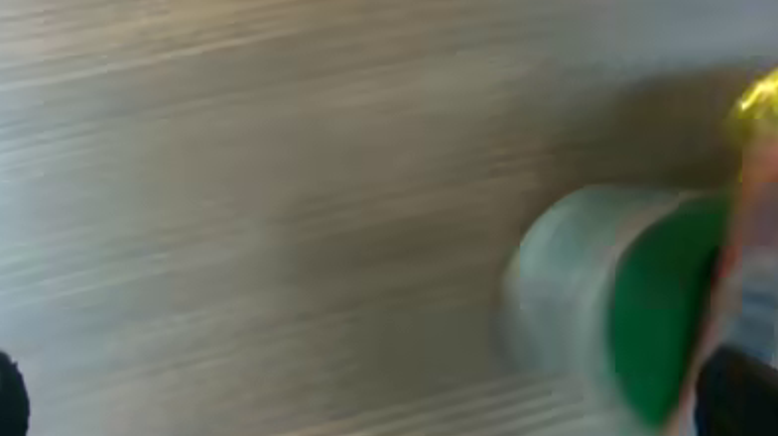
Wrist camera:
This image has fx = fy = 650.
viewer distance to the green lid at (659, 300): 14.3 centimeters
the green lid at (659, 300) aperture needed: 2.2 centimeters
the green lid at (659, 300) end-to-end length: 5.1 centimeters
